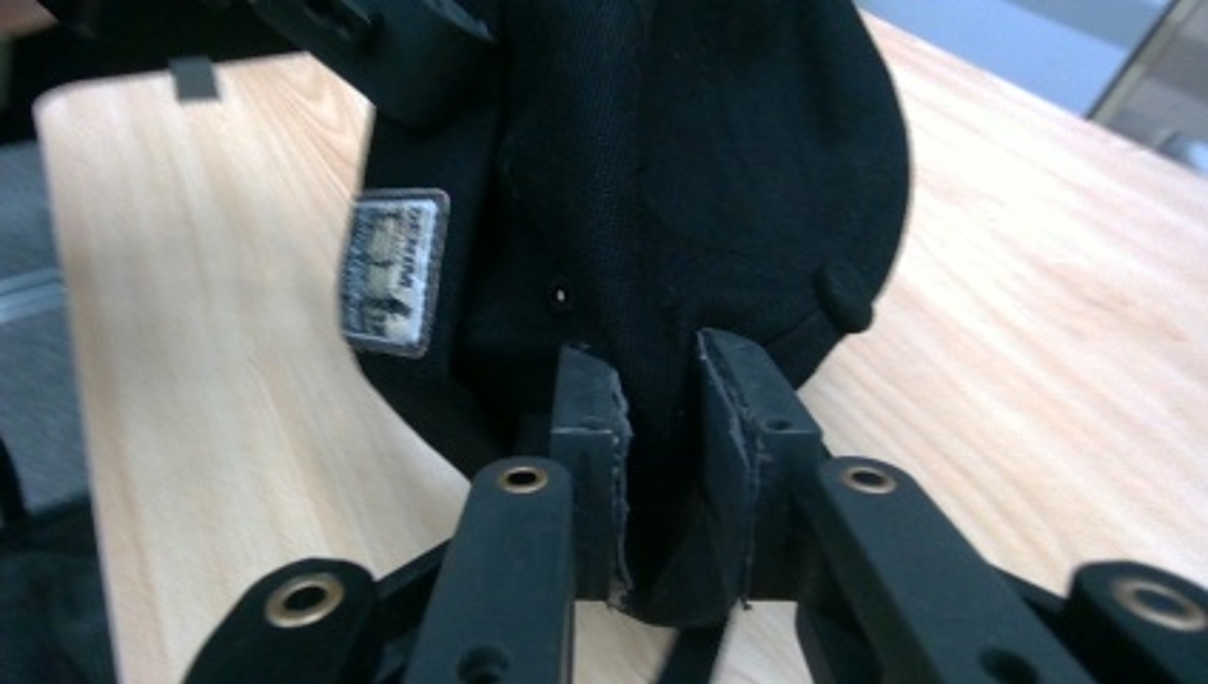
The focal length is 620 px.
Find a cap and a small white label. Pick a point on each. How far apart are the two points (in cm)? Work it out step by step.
Cap: at (685, 172), depth ≈ 11.1 cm
Small white label: at (394, 269), depth ≈ 10.8 cm
Offset in the image plane ≈ 5.4 cm
Depth offset = 11.1 − 10.8 = 0.3 cm
Distance = √(offset in the image plane² + depth offset²) = √(5.4² + 0.3²) = 5.4 cm
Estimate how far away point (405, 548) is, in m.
0.18
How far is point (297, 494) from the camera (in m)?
0.19
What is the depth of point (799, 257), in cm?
12.6
